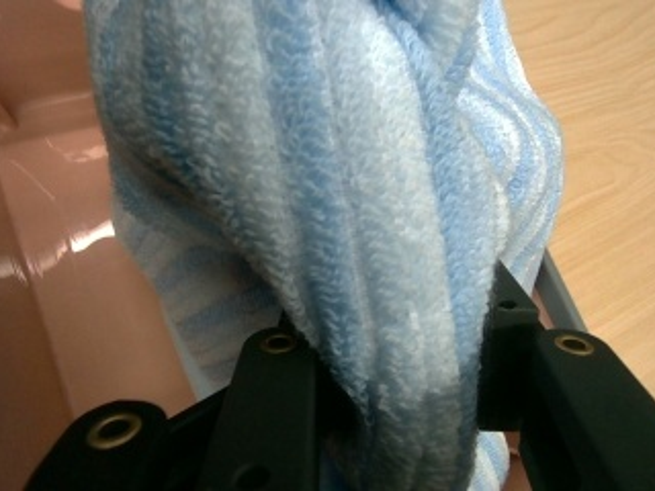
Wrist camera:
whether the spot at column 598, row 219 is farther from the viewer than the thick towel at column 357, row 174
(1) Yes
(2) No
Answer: (1)
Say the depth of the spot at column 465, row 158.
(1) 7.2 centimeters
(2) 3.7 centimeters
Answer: (1)
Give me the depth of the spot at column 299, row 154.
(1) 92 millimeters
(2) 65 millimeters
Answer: (2)
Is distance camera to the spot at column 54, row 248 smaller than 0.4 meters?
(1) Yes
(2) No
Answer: (1)
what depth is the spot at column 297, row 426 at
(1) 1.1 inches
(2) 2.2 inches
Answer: (2)
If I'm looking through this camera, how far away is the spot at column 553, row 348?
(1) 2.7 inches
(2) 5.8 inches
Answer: (1)
